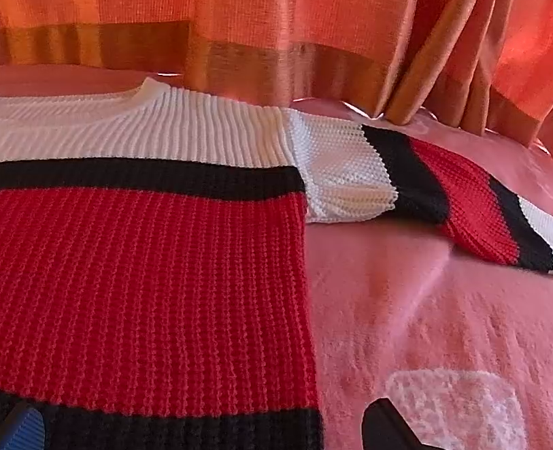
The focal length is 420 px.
In the depth comparison of the point at x=335, y=331 and the point at x=266, y=174, the closer one is the point at x=335, y=331.
Measured from the camera, the pink blanket @ x=542, y=381 is 273 mm away.
The point at x=552, y=373 has a depth from the camera of 281 mm.
Along the camera's viewing axis, the point at x=211, y=87 is 469 mm out.
